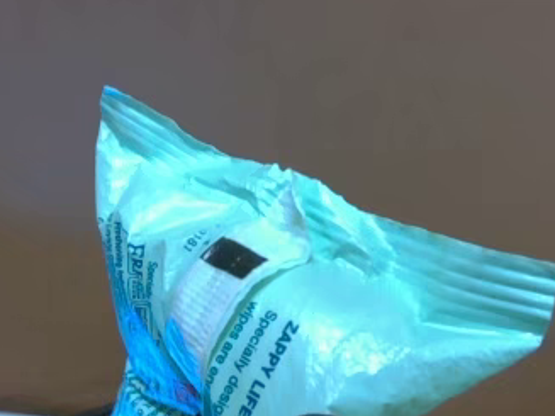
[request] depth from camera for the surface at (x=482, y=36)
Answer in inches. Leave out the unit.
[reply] 8.3
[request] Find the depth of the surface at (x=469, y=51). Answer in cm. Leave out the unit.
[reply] 21.3
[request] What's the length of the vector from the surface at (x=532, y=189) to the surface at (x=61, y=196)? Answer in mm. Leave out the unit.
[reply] 209
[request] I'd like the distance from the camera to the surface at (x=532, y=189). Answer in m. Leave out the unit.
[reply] 0.263
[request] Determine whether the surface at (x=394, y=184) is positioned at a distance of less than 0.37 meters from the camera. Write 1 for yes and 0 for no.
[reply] 1
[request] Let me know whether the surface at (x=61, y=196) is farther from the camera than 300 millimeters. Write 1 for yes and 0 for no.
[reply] 0
